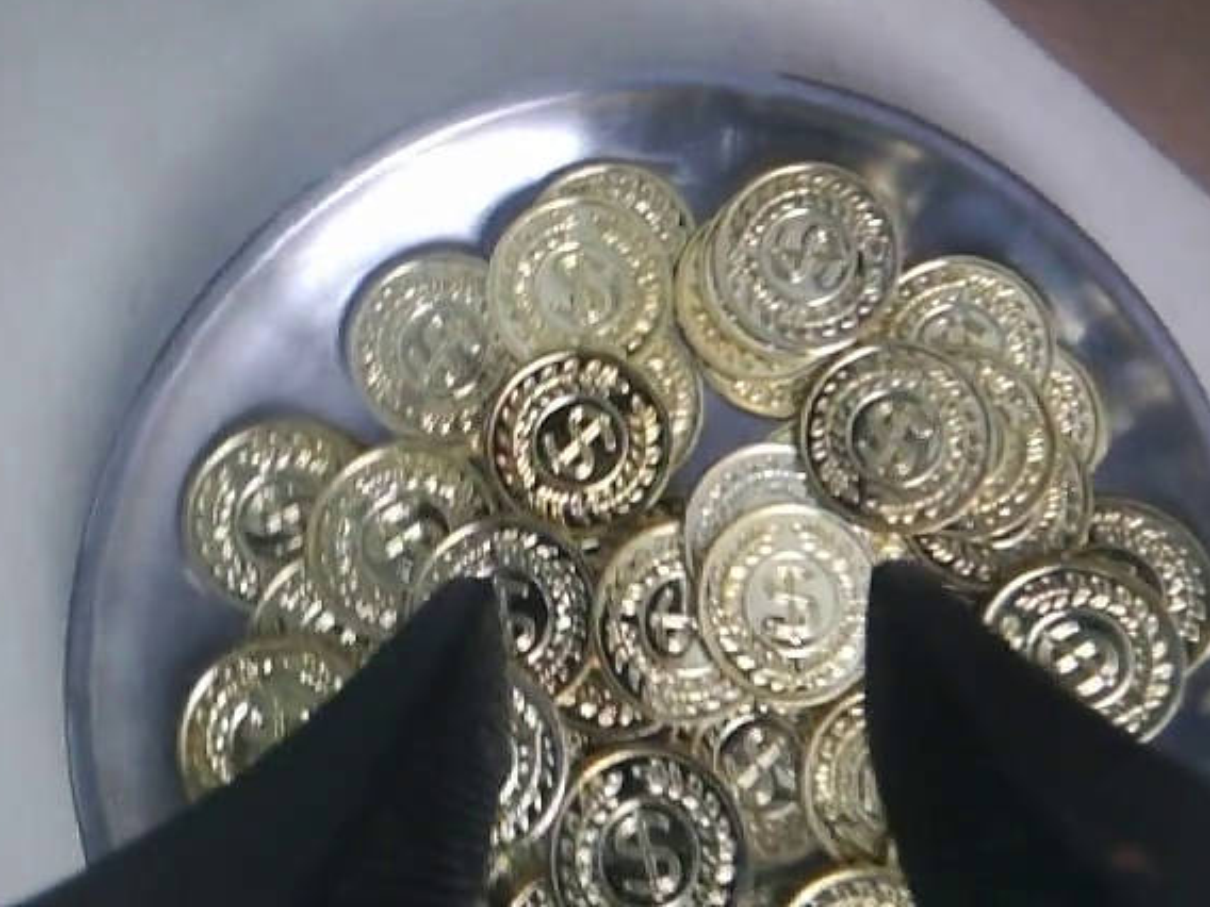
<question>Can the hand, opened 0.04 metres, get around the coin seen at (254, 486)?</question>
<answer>yes</answer>
